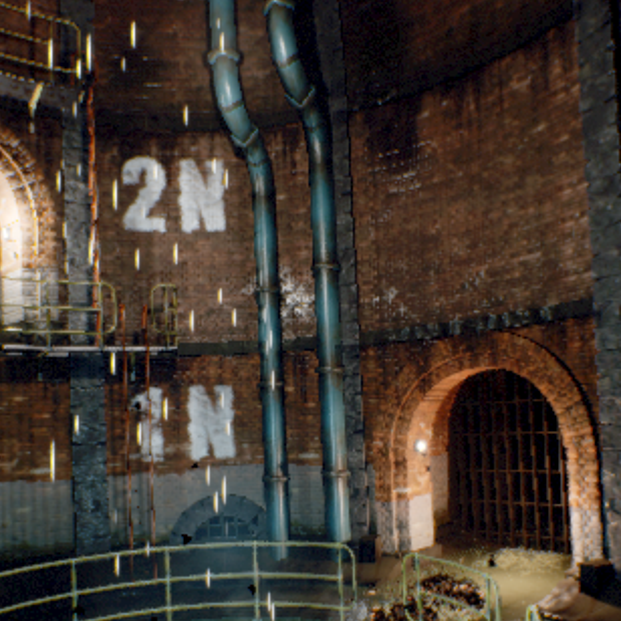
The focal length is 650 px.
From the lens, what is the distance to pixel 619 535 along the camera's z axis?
381 inches

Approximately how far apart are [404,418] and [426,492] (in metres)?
1.75

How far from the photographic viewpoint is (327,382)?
43.2 ft

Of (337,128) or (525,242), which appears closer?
(525,242)

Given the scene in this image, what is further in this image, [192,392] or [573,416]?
[192,392]

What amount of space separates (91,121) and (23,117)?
1.34 metres

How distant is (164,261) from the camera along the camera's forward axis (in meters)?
14.3

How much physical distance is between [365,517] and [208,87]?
10.0 m

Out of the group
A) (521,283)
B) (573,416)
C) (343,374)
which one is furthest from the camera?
(343,374)

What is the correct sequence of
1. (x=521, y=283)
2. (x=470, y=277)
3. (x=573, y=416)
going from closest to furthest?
(x=573, y=416)
(x=521, y=283)
(x=470, y=277)

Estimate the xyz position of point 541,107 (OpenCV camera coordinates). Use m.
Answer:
(4.03, -3.44, 11.92)

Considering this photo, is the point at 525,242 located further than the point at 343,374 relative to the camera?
No

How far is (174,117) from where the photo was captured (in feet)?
49.0

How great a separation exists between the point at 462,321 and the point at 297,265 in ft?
12.7

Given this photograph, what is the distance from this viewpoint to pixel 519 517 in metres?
17.2

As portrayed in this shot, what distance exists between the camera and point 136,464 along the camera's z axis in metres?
13.4

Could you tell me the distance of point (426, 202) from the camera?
13.4 metres

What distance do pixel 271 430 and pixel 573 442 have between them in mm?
5846

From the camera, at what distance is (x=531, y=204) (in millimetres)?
11884

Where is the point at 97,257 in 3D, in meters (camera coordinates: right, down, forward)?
(-4.22, -0.98, 12.95)

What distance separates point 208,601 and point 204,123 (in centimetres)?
1008

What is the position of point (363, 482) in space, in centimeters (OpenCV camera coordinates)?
(111, 362, 1302)

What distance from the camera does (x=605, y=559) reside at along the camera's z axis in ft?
32.6
